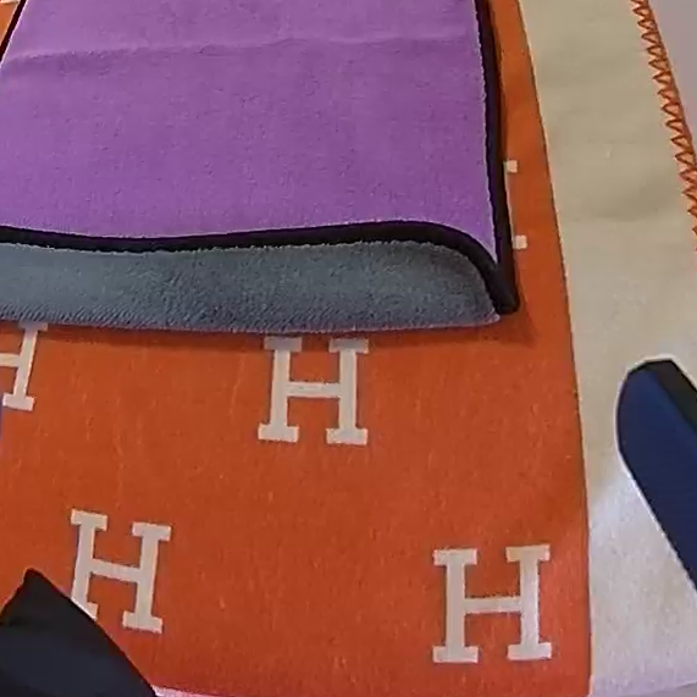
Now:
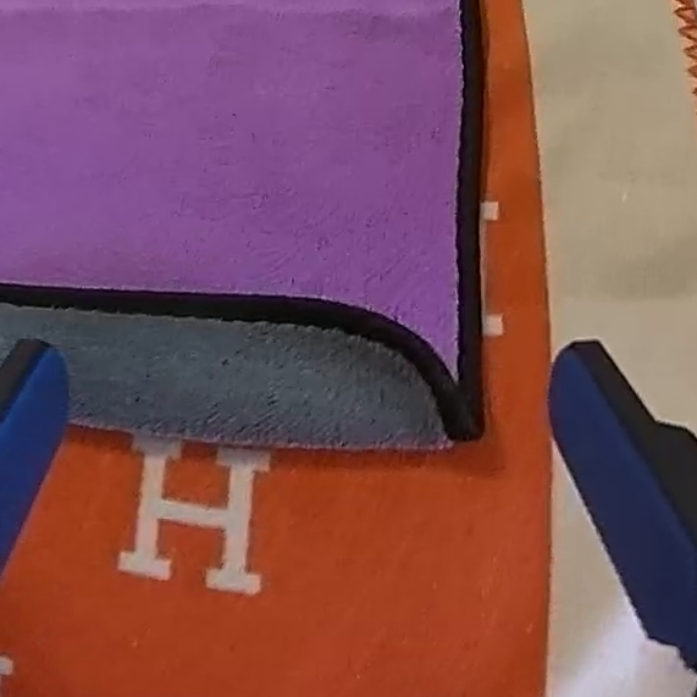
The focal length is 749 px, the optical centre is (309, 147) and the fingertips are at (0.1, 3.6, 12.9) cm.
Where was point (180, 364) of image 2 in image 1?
[299, 279]
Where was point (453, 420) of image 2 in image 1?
[499, 298]
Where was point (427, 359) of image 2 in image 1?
[478, 253]
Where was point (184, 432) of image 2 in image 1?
[306, 327]
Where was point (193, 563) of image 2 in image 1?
[315, 426]
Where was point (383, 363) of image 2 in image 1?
[446, 260]
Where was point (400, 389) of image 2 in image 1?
[459, 279]
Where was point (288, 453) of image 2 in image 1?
[381, 336]
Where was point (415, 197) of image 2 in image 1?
[456, 160]
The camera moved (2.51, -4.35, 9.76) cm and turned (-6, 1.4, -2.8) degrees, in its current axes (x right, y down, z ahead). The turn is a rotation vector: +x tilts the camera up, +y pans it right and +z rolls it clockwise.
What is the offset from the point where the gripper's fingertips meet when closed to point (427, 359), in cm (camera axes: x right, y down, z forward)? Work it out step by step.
Same point in image 1: (478, 253)
Lens distortion: small
Without the rotation = (478, 253) rotated by (6, -1.4, 2.8) degrees = (454, 181)
Parallax in y = 181 - 359 = -178 px
Pixels from centre = 181 - 147 = 34 px
Depth = (focal length * move down - pixels from centre * move ahead) / parallax = (749 * (-4.35) - 34 * 9.76) / (-178) = (-3258.15 - 331.84) / (-178) = -3589.99 / (-178) = 20.2 cm
Right of the camera: about 3.3 cm
Down from the camera: about 5.9 cm
From the fingertips = (right, down, depth) - fingertips = (3.3, 5.9, 20.2) - (0.1, 3.6, 12.9) = (3.2, 2.3, 7.3) cm
If I closed now, would that point be between the fingertips? no
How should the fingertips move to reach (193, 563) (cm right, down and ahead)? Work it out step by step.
Same point in image 1: (315, 426)
Lens distortion: too large to triangulate
Estimated depth: about 19.9 cm
Right of the camera: about -3.5 cm
Down from the camera: about 12.5 cm
From the fingertips = (right, down, depth) - fingertips = (-3.5, 12.5, 19.9) - (0.1, 3.6, 12.9) = (-3.6, 8.9, 7.0) cm
If I closed now, would that point be between the fingertips? no
